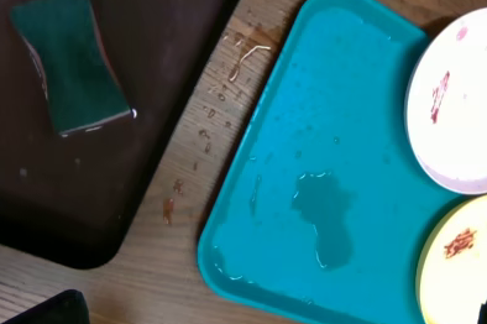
- To tow the yellow-green plate seen at (x=483, y=271) closer to the centre of the photo, which side of it should the rope be tied to, left or right?
A. right
B. left
- B. left
- If a perception system reported the green sponge's side relative to the gripper in the camera view without error, which side would it report, left or right?
A. right
B. left
- B. left
